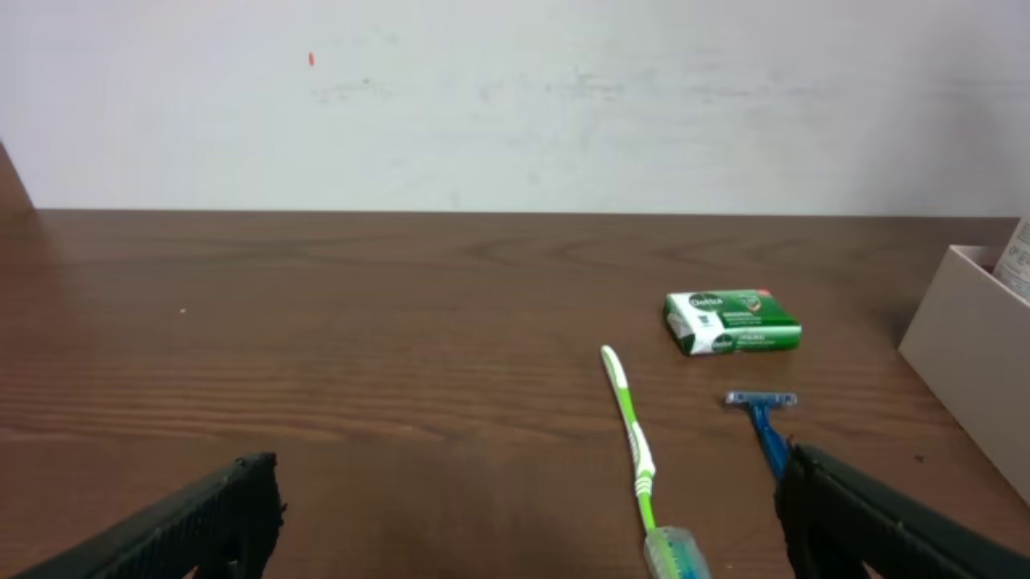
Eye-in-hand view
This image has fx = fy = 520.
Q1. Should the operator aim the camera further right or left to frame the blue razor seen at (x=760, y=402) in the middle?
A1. Right

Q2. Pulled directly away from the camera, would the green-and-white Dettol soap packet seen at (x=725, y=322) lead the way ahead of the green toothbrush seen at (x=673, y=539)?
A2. Yes

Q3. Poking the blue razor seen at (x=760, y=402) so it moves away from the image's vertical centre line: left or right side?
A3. Left

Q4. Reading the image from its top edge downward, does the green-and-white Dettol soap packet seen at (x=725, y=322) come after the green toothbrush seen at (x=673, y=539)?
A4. No

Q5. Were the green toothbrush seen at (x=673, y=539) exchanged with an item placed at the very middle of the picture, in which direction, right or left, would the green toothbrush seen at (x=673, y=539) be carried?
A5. Left

